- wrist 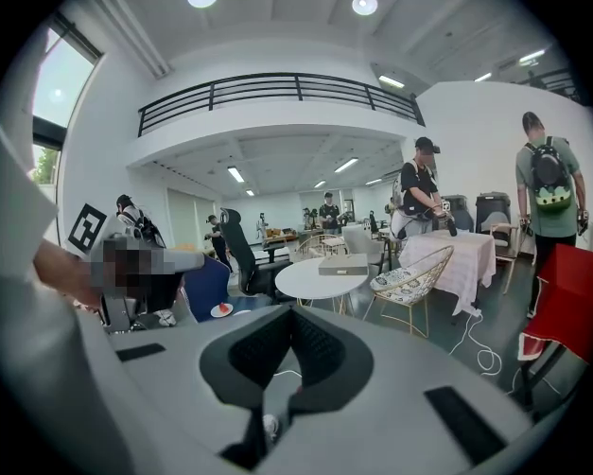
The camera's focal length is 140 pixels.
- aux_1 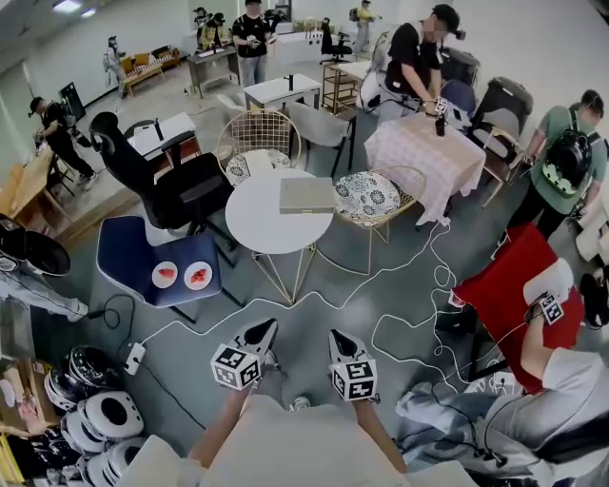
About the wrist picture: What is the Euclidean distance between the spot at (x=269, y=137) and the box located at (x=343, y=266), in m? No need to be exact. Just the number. 2.9
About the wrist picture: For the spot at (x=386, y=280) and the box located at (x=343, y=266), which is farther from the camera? spot at (x=386, y=280)
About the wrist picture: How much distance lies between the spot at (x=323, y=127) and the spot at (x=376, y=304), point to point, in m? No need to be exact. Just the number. 2.6
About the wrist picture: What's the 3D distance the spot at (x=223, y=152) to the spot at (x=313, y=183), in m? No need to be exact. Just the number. 3.5
